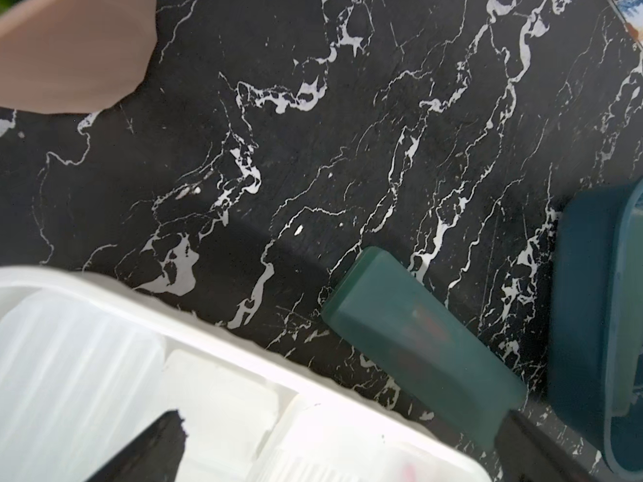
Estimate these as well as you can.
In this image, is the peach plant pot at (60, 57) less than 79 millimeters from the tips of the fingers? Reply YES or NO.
NO.
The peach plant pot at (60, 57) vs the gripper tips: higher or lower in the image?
Higher.
